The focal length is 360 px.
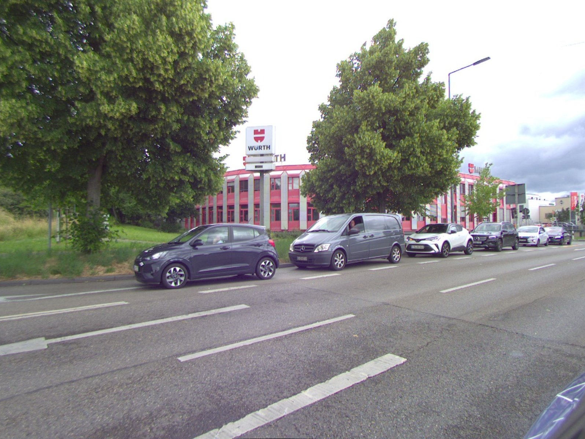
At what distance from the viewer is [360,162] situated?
16.7 m

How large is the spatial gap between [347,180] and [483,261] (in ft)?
25.1

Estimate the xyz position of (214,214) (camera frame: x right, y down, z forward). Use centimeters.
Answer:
(-1003, -63, 4603)

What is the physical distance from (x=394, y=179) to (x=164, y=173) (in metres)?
11.1

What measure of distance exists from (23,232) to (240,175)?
23349mm

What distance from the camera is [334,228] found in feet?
39.8

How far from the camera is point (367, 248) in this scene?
12.5 metres

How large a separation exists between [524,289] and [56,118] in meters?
12.8

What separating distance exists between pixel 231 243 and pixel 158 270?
189 centimetres

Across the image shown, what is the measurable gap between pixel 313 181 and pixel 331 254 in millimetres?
9827

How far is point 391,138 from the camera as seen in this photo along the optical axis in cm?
1849

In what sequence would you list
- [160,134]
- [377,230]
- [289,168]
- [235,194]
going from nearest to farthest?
[160,134], [377,230], [289,168], [235,194]

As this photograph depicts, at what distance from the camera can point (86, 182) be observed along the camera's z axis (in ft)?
39.8

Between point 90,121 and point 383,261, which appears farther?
point 383,261

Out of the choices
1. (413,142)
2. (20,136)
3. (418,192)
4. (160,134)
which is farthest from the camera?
(418,192)

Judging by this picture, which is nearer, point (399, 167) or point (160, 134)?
point (160, 134)

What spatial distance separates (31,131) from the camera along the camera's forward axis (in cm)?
939

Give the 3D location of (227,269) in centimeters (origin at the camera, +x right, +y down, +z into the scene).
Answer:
(-161, 119, 894)

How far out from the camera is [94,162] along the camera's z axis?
37.5ft

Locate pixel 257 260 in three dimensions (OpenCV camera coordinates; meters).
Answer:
(-0.92, 1.03, 9.38)

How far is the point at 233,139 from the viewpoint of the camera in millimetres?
12369

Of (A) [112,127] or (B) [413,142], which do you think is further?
(B) [413,142]

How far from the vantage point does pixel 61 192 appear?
40.9 ft
